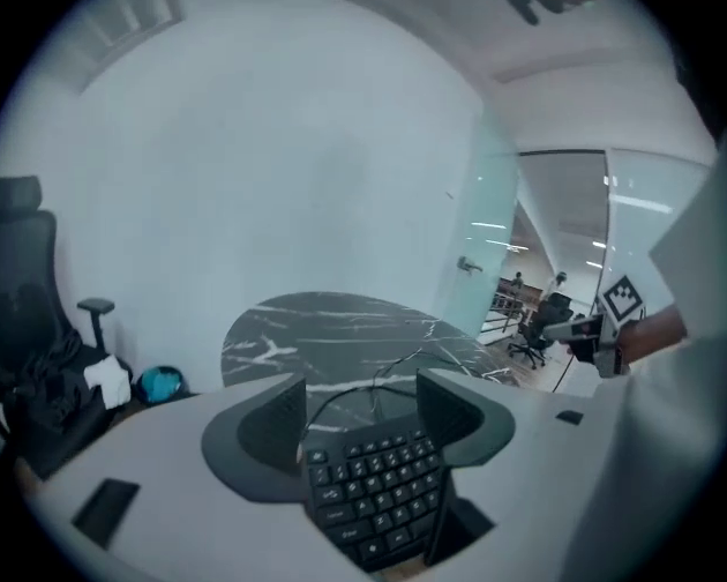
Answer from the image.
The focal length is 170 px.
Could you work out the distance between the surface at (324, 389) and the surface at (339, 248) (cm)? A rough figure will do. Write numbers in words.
Sixty-two centimetres.

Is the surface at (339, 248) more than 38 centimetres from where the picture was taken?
Yep.

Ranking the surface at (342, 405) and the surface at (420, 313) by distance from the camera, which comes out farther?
The surface at (420, 313).

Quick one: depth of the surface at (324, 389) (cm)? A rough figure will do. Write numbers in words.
Twenty-seven centimetres.

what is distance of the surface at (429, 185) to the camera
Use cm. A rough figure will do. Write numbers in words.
Eighty-eight centimetres.

